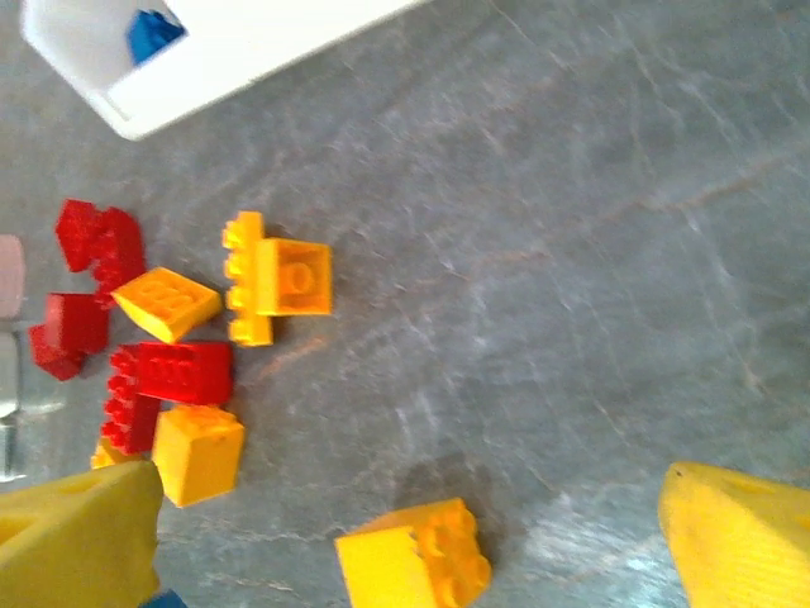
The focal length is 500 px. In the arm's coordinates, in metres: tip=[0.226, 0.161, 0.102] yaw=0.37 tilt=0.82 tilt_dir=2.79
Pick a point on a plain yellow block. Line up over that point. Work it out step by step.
Plain yellow block: pixel (248, 329)
Spot straight below the gripper: (577, 419)
Error right in the picture ~ -0.145 m
Error up in the picture ~ 0.027 m
Picture right, in the arm's axes = (cos(yaw), sin(yaw)) = (cos(0.37), sin(0.37)) = (0.932, 0.362)
Picture up, in the arm's axes = (-sin(yaw), cos(yaw)) = (-0.362, 0.932)
Move = error right * picture right + error up * picture up = -0.145 * (0.932, 0.362) + 0.027 * (-0.362, 0.932) = (-0.145, -0.027) m
New position = tip + move = (0.226, 0.161) + (-0.145, -0.027) = (0.081, 0.134) m
Length of the move = sqrt((-0.145)**2 + (-0.027)**2) = 0.147 m
Lined up before the move (within 0.02 m)? 0.147 >= 0.02, so no
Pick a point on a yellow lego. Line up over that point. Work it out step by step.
Yellow lego: pixel (414, 557)
Spot straight below the gripper: (577, 419)
Error right in the picture ~ -0.042 m
Error up in the picture ~ -0.045 m
Picture right, in the arm's axes = (cos(yaw), sin(yaw)) = (cos(0.37), sin(0.37)) = (0.932, 0.362)
Picture up, in the arm's axes = (-sin(yaw), cos(yaw)) = (-0.362, 0.932)
Move = error right * picture right + error up * picture up = -0.042 * (0.932, 0.362) + (-0.045) * (-0.362, 0.932) = (-0.023, -0.057) m
New position = tip + move = (0.226, 0.161) + (-0.023, -0.057) = (0.203, 0.104) m
Length of the move = sqrt((-0.023)**2 + (-0.057)**2) = 0.061 m
Lined up before the move (within 0.02 m)? 0.061 >= 0.02, so no
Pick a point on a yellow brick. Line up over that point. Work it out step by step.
Yellow brick: pixel (167, 304)
Spot straight below the gripper: (577, 419)
Error right in the picture ~ -0.210 m
Error up in the picture ~ 0.041 m
Picture right, in the arm's axes = (cos(yaw), sin(yaw)) = (cos(0.37), sin(0.37)) = (0.932, 0.362)
Picture up, in the arm's axes = (-sin(yaw), cos(yaw)) = (-0.362, 0.932)
Move = error right * picture right + error up * picture up = -0.210 * (0.932, 0.362) + 0.041 * (-0.362, 0.932) = (-0.211, -0.038) m
New position = tip + move = (0.226, 0.161) + (-0.211, -0.038) = (0.015, 0.123) m
Length of the move = sqrt((-0.211)**2 + (-0.038)**2) = 0.214 m
Lined up before the move (within 0.02 m)? 0.214 >= 0.02, so no
